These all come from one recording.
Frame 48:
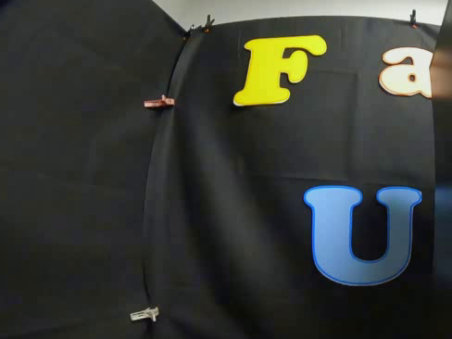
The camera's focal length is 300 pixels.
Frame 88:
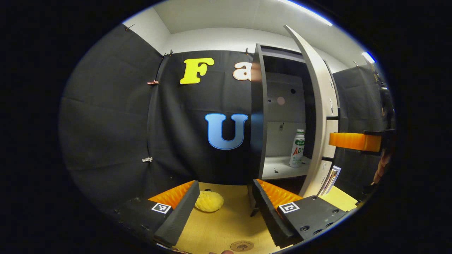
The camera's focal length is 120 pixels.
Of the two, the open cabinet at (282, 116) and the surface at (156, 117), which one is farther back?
surface at (156, 117)
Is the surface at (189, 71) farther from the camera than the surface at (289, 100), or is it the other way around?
surface at (189, 71)
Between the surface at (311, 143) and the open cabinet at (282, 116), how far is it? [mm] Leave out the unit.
277
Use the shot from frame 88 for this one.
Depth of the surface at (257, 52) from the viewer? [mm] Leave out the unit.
378
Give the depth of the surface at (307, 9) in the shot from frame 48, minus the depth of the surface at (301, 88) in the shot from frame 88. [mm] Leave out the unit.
359
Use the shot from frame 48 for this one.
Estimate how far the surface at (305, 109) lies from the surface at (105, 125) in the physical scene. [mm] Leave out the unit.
600
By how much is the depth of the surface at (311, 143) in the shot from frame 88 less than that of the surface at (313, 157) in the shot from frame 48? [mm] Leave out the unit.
276
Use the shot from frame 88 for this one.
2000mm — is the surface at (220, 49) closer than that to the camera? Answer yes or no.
Yes
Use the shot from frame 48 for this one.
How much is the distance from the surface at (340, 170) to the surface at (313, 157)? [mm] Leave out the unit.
88
